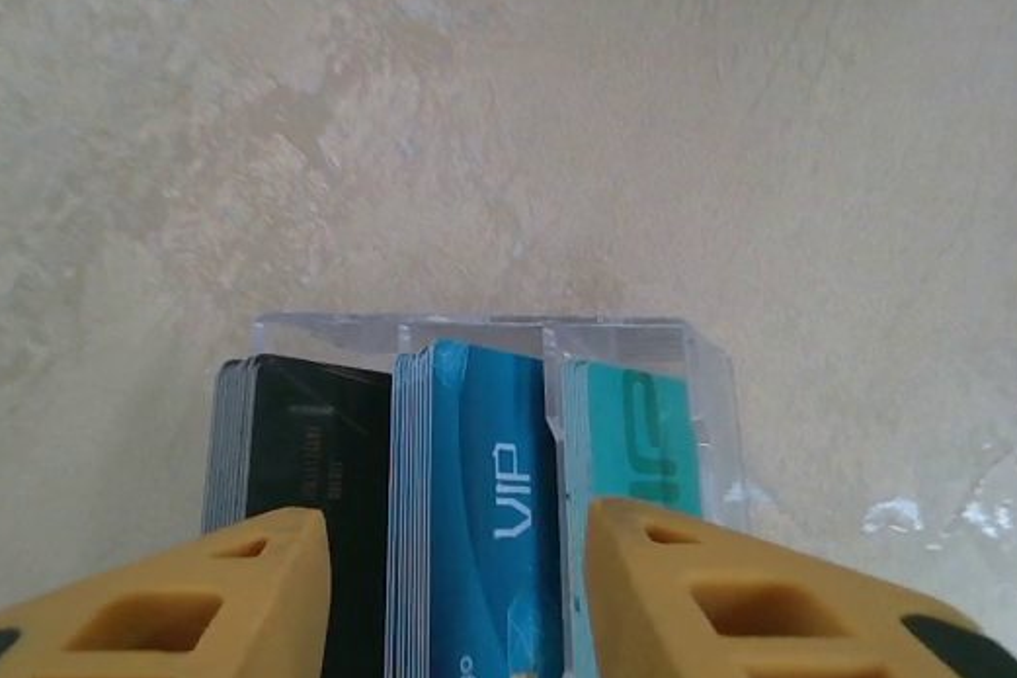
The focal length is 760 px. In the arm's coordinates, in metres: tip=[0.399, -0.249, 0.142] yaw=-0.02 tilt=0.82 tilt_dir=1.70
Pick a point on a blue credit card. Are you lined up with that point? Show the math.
Blue credit card: at (496, 632)
Where the gripper would land, going straight down: (505, 534)
Error right in the image ~ -0.002 m
Error up in the image ~ -0.019 m
Image right, in the arm's axes = (cos(yaw), sin(yaw)) = (cos(-0.02), sin(-0.02)) = (1.000, -0.020)
Image up, in the arm's axes = (-sin(yaw), cos(yaw)) = (0.020, 1.000)
Move = error right * image right + error up * image up = -0.002 * (1.000, -0.020) + (-0.019) * (0.020, 1.000) = (-0.002, -0.019) m
Goal = tip + move = (0.399, -0.249) + (-0.002, -0.019) = (0.397, -0.268) m
Length of the move = sqrt((-0.002)**2 + (-0.019)**2) = 0.019 m
Lined up (within 0.02 m)? 0.019 < 0.02, so yes
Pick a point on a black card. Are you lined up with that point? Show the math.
Black card: at (319, 454)
Where the gripper would land, going straight down: (505, 534)
Error right in the image ~ -0.038 m
Error up in the image ~ 0.016 m
Image right, in the arm's axes = (cos(yaw), sin(yaw)) = (cos(-0.02), sin(-0.02)) = (1.000, -0.020)
Image up, in the arm's axes = (-sin(yaw), cos(yaw)) = (0.020, 1.000)
Move = error right * image right + error up * image up = -0.038 * (1.000, -0.020) + 0.016 * (0.020, 1.000) = (-0.038, 0.017) m
Goal = tip + move = (0.399, -0.249) + (-0.038, 0.017) = (0.361, -0.232) m
Length of the move = sqrt((-0.038)**2 + 0.017**2) = 0.042 m
Lined up (within 0.02 m)? 0.042 >= 0.02, so no
